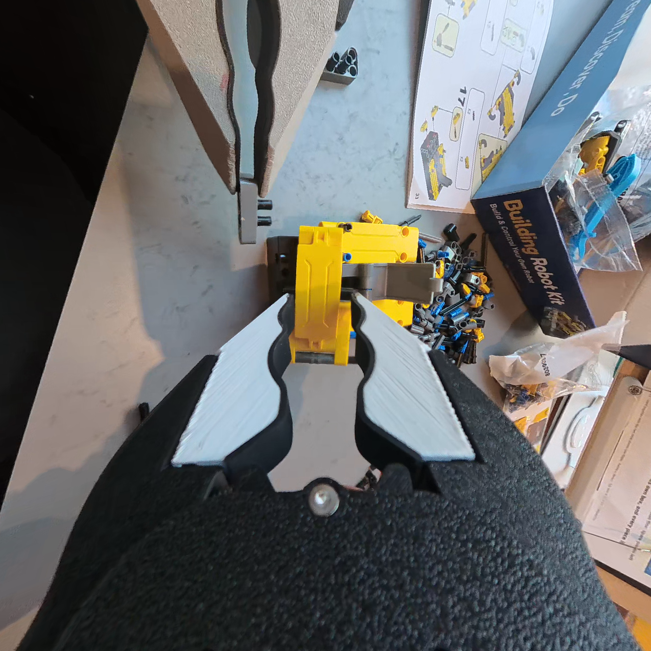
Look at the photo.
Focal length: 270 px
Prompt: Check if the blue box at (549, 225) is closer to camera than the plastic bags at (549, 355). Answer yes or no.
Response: Yes

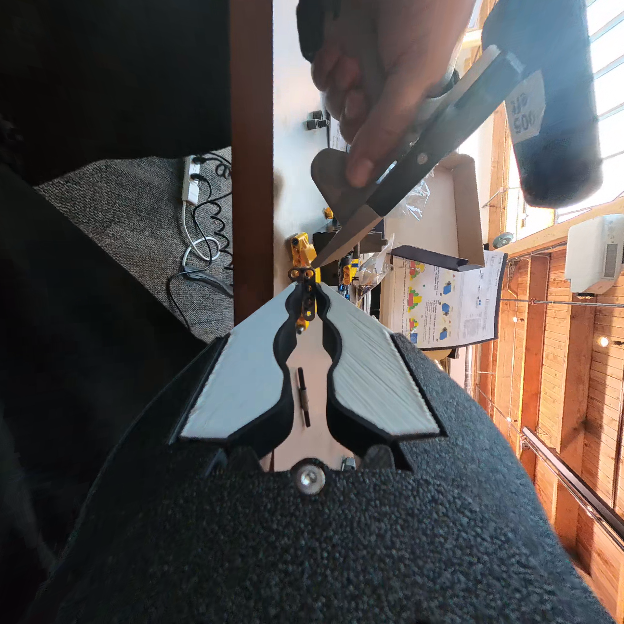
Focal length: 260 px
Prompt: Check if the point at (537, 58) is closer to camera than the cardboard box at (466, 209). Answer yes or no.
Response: Yes

